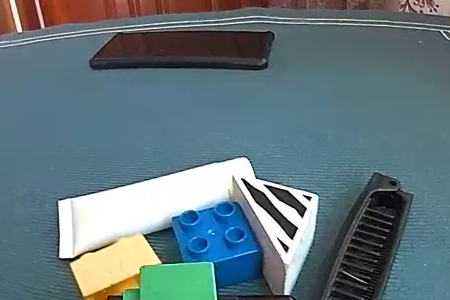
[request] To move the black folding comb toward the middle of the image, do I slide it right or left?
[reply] left
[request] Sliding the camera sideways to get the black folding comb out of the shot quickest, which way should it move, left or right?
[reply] left
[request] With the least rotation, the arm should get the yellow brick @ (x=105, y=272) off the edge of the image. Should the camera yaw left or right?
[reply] right
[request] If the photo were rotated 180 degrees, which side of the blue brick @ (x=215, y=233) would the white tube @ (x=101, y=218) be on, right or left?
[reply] right
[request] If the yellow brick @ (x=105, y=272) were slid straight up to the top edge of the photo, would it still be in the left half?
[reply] yes
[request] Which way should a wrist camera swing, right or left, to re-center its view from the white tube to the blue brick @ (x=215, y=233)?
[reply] right
